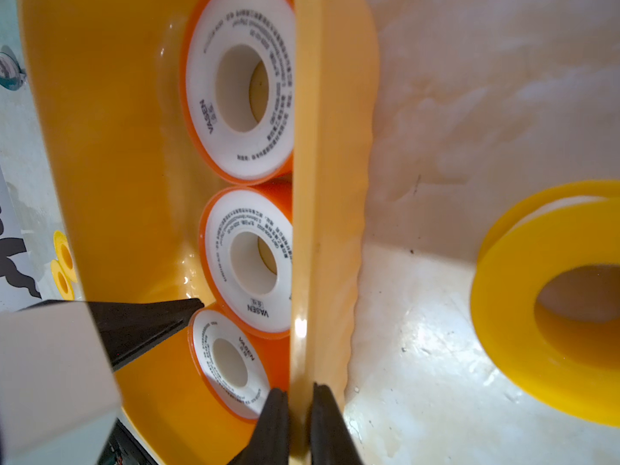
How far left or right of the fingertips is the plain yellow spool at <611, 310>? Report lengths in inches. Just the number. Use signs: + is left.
-3.7
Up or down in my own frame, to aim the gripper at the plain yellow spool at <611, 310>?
up
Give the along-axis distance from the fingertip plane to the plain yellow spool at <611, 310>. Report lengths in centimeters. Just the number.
0.8
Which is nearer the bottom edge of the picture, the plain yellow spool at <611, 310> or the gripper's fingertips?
the gripper's fingertips
